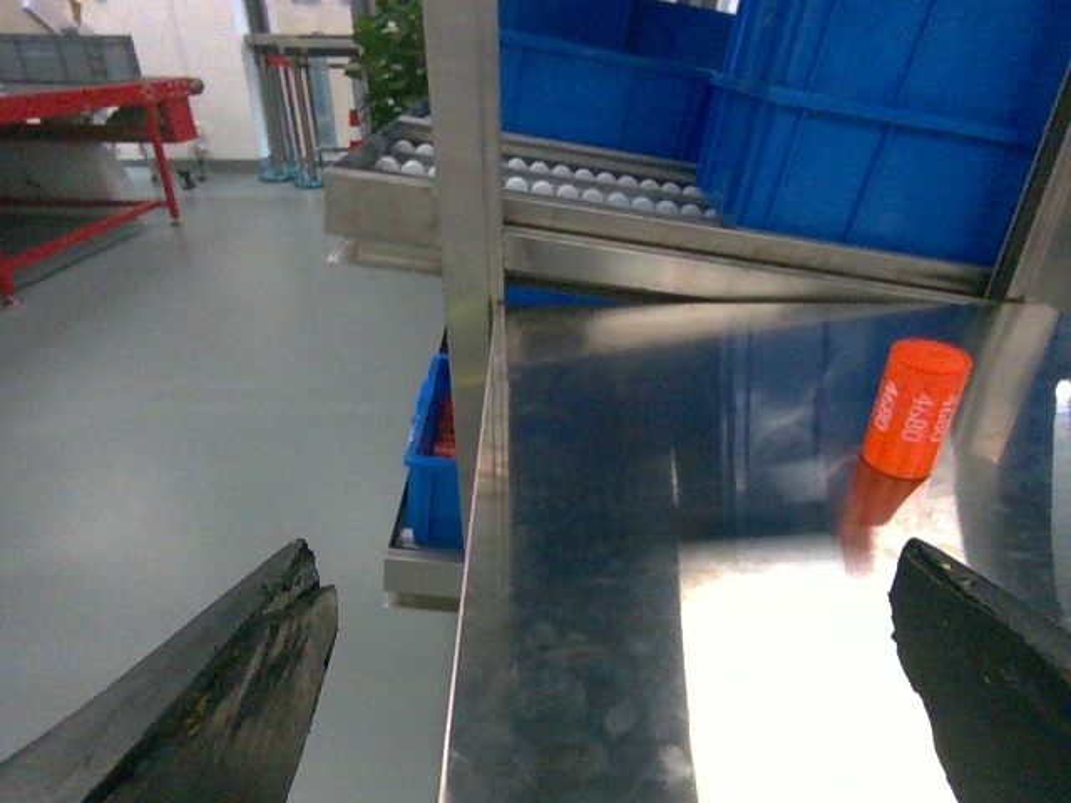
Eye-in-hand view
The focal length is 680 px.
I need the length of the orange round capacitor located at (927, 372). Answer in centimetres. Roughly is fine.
Around 9 cm, longest side.
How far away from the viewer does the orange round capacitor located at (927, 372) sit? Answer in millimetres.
Roughly 413 mm from the viewpoint.
